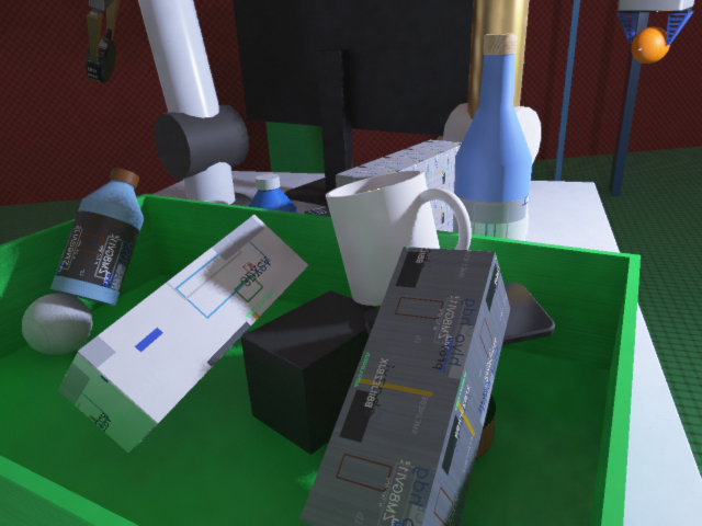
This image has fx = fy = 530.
Q1. I need to know which is nearer the camera, the bottle at 101,241 or the monitor at 353,69.
A1. bottle

Q2. Any idea how far point 148,253 is from the box at 179,333 (mm)? Roughly is fine. Leave out the unit.
A2. 379

Q3. Let me know the depth of the box at 179,333. In mm, please. Roughly is fine. Leave out the unit.
A3. 396

Q4. Check which of point 516,317 and point 308,192 is farther from the camera.
A4. point 308,192

Q5. In this photo, does point 239,286 lie less than 900 mm from the point the shot was taken from? (yes/no)
A5. Yes.

Q6. how far away is the bottle at 101,241 from the monitor at 353,69
In mm, please. Roughly is fine. Leave out the unit.
A6. 602

